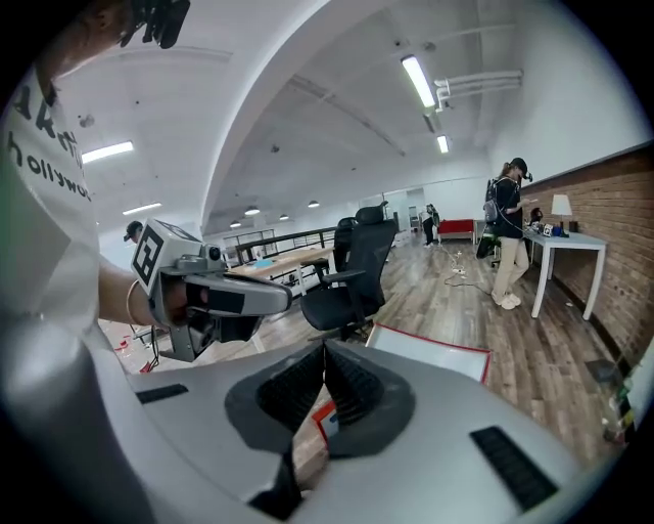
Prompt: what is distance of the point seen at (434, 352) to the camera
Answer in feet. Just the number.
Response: 1.1

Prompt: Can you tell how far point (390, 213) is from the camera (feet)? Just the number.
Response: 18.8

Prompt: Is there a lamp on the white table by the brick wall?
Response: Yes, there is a lamp on that table.

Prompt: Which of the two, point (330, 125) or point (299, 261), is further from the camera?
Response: point (330, 125)

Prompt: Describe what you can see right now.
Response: I see a large white-walled indoor space with a wood-look floor, office chairs, tables and a few people, one of them standing by a white table near a brick wall, while someone close by on the left holds a gripper device.

